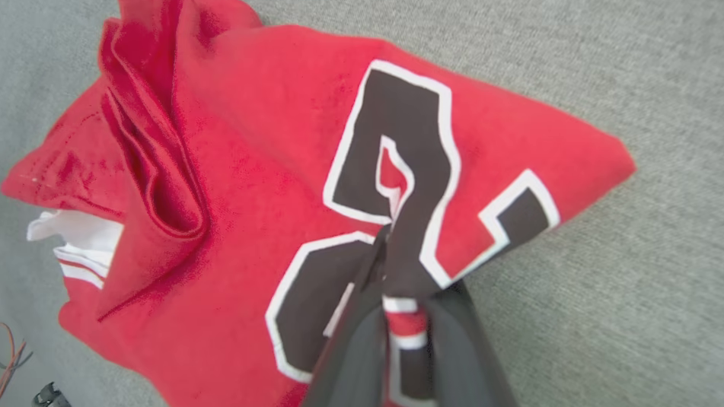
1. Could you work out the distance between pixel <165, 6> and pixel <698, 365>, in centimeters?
roughly 23.4 cm
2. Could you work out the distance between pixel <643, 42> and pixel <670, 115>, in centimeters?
roughly 2.7 cm
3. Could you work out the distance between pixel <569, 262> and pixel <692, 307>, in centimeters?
roughly 3.5 cm
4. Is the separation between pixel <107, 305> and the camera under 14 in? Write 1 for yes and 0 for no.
1
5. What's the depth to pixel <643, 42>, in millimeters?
roughly 115 mm
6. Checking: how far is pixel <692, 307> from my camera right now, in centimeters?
roughly 9.9 cm
